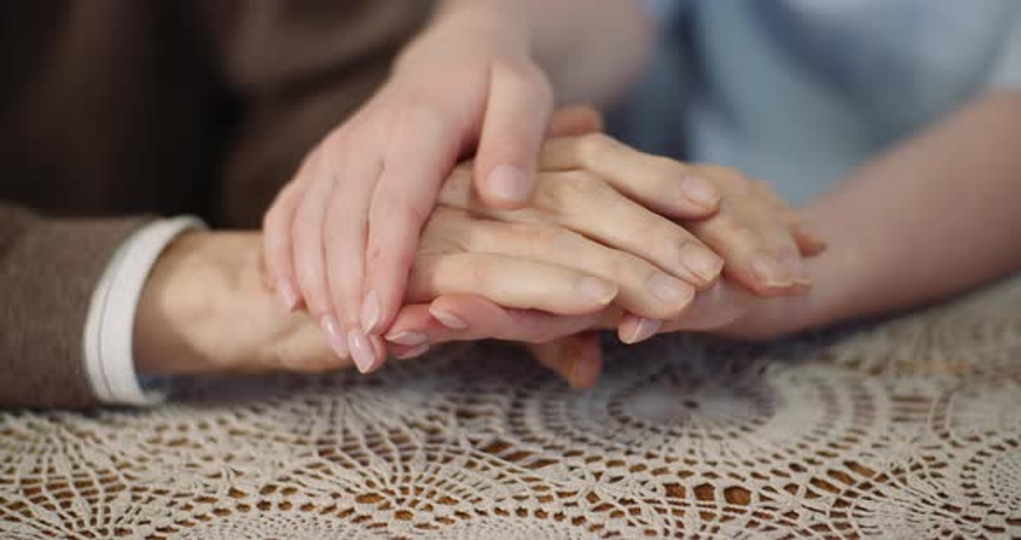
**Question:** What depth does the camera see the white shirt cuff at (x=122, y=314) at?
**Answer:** The depth is 21.7 inches.

